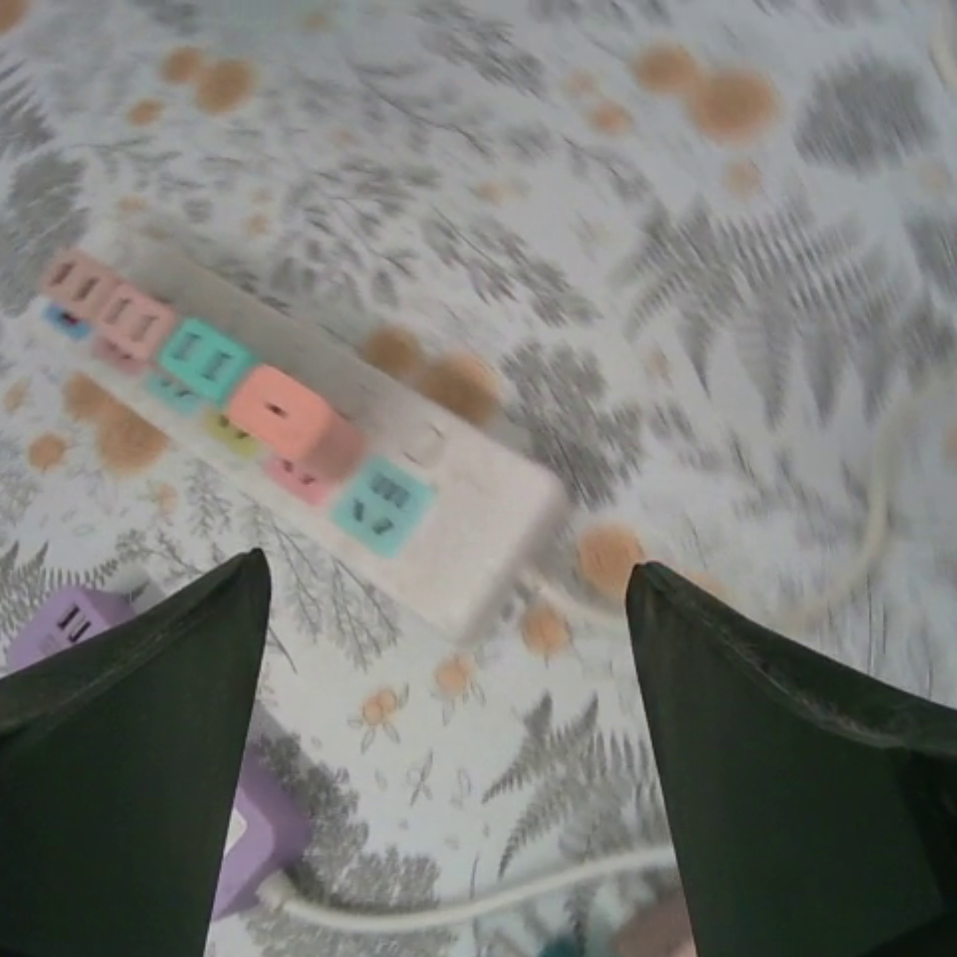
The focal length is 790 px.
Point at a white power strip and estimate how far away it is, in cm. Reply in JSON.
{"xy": [437, 513], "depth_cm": 32.0}
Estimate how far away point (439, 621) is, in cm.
30.7
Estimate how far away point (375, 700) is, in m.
0.335
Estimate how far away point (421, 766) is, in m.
0.322
